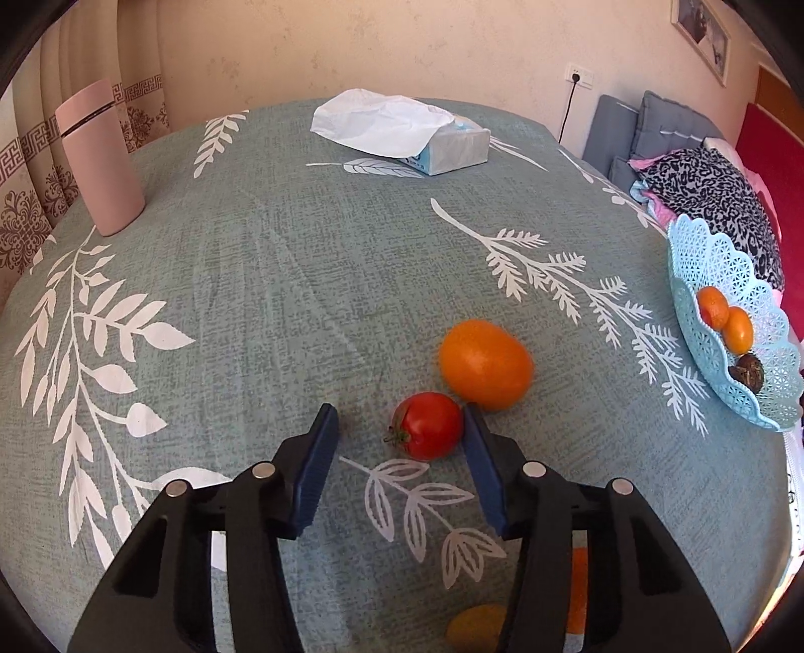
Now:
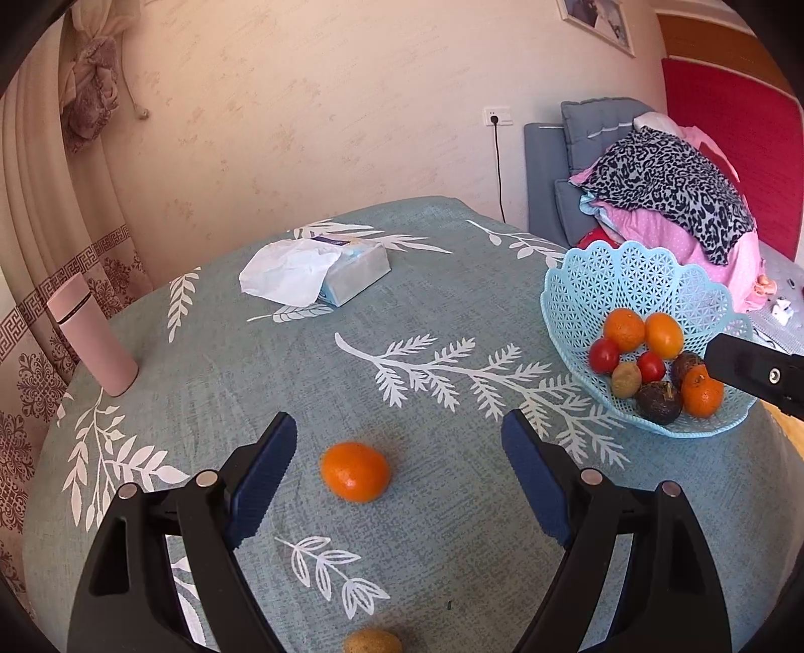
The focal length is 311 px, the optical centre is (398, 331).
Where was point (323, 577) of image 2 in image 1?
[415, 526]
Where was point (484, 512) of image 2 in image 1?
[609, 449]
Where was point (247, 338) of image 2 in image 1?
[307, 180]
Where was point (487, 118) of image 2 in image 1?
[569, 74]
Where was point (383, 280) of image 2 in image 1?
[480, 167]
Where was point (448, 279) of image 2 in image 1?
[551, 191]
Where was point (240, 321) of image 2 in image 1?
[297, 164]
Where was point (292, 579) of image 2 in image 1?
[365, 528]
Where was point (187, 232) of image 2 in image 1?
[227, 91]
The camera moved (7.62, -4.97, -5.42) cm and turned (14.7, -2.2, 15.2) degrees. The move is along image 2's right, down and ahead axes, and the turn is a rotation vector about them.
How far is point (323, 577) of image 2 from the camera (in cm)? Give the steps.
Match in image 1: (415, 526)
Lens distortion: too large to triangulate
Depth by eye ≈ 13.4 cm
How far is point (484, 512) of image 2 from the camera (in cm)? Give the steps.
Match in image 1: (609, 449)
Lens distortion: too large to triangulate
Depth by eye ≈ 15.6 cm
